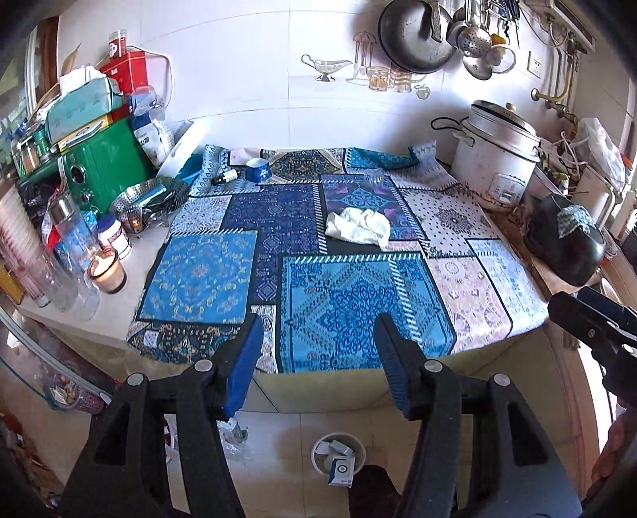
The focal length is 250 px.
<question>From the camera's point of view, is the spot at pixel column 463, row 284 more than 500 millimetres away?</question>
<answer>No.</answer>
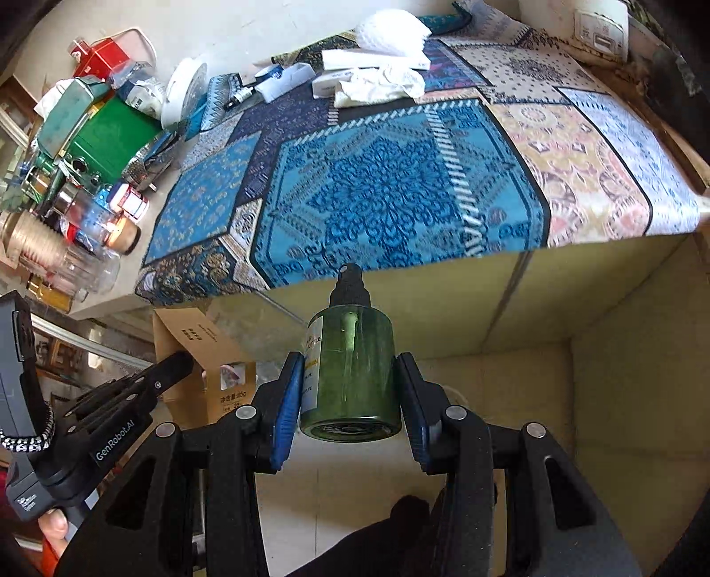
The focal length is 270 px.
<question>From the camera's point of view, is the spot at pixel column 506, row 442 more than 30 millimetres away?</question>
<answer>Yes.</answer>
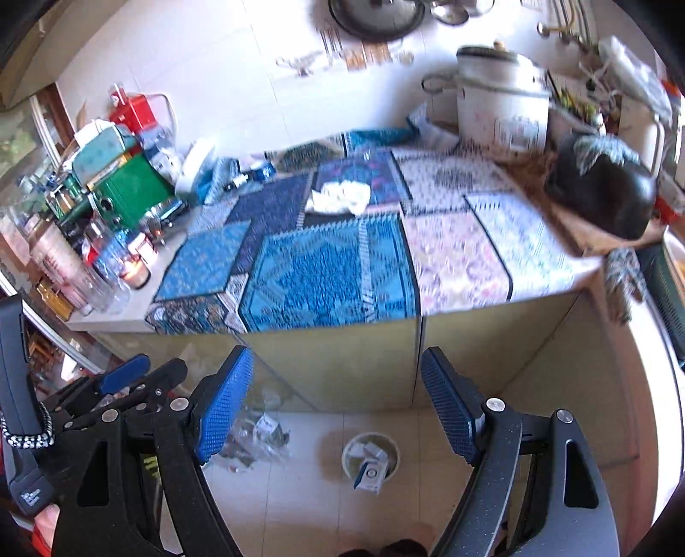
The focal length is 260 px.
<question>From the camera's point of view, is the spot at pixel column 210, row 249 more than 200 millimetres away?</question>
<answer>Yes.</answer>
